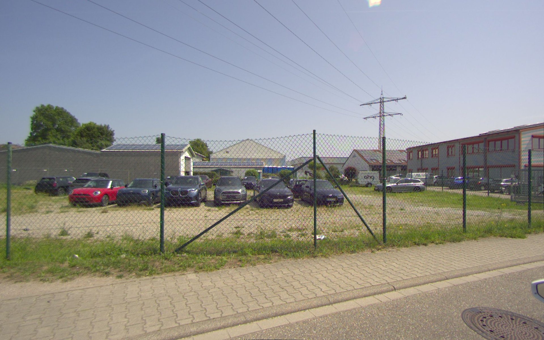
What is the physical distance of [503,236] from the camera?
630cm

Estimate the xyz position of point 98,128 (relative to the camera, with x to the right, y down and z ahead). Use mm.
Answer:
(-47672, -11334, 75860)

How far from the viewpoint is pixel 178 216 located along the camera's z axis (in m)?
11.1

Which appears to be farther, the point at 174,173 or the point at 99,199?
the point at 174,173

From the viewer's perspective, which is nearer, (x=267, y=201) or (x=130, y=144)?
(x=267, y=201)

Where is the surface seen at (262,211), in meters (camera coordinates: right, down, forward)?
(-0.55, 1.78, 12.99)

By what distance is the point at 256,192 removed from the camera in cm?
471

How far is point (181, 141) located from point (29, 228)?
110ft

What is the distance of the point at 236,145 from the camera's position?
75.5 meters

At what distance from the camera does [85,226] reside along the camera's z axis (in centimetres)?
876

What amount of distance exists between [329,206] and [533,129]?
1292 inches

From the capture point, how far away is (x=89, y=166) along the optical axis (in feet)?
118

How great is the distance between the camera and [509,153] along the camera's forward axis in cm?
3276

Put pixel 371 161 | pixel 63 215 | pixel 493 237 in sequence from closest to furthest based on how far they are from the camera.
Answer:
pixel 493 237
pixel 63 215
pixel 371 161

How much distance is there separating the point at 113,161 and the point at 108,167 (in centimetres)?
92

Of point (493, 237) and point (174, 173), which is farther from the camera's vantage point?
point (174, 173)

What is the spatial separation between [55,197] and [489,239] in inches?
859

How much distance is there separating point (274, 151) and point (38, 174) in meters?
51.2

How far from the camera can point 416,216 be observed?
11.8 meters

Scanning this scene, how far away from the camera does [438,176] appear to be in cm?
4082

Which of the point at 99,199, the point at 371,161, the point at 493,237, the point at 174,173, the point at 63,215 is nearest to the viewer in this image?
the point at 493,237

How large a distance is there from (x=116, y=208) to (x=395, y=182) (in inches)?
917

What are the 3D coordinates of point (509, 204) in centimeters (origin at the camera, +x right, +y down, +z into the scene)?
(1346, 176, 1594)
